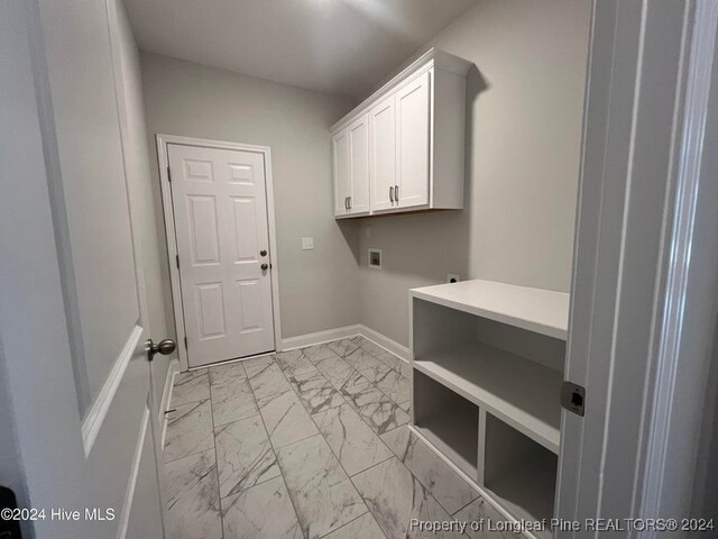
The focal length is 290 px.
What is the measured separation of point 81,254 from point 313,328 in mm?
2869

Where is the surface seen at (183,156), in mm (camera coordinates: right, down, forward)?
(-1507, -968, 2449)

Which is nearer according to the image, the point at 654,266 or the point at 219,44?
the point at 654,266

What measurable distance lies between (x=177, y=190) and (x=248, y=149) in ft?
2.35

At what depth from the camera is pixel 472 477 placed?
4.58 feet

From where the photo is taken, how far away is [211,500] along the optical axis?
52.8 inches

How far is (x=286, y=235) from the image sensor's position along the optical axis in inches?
117

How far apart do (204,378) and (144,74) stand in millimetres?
2548

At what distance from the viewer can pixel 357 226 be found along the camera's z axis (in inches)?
130

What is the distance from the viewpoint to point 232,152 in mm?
2615

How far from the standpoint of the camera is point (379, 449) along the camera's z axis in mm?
1615

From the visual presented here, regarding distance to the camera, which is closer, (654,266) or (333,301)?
(654,266)

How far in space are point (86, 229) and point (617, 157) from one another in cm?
87

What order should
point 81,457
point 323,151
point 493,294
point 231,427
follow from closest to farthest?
1. point 81,457
2. point 493,294
3. point 231,427
4. point 323,151

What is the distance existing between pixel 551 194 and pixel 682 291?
1260 mm

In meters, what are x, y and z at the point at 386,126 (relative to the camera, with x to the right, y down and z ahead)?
(0.21, -1.10, 2.20)

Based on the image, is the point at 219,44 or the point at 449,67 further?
the point at 219,44

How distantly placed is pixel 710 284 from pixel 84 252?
103 centimetres

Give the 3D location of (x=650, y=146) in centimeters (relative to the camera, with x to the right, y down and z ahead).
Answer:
(46, -19, 45)

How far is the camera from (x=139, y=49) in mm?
2252

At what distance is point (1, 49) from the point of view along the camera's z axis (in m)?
0.24

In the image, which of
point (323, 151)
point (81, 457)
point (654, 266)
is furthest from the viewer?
point (323, 151)

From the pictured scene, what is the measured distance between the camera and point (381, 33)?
2.12 metres
